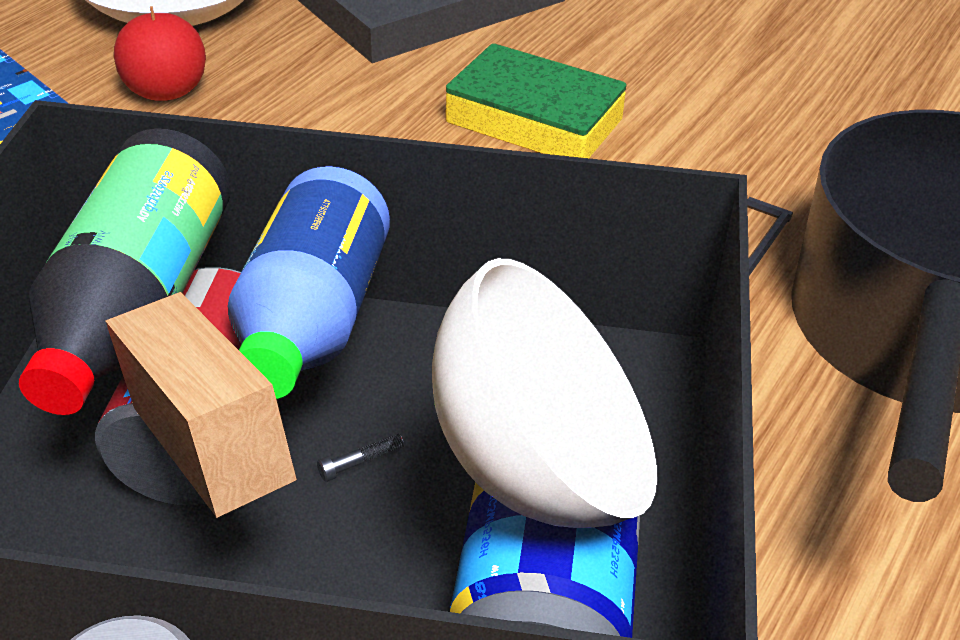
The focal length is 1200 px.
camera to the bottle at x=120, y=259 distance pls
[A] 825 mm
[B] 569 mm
[B] 569 mm
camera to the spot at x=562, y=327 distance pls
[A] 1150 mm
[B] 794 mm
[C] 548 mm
[C] 548 mm
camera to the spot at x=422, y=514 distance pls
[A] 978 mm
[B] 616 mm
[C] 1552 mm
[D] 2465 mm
[B] 616 mm
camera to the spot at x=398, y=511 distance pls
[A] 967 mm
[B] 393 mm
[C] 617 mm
[C] 617 mm
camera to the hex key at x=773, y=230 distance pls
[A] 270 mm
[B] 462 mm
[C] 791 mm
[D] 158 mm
[C] 791 mm
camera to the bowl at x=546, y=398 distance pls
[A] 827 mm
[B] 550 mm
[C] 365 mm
[B] 550 mm
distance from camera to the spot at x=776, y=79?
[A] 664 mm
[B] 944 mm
[B] 944 mm
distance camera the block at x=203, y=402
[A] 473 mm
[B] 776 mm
[A] 473 mm
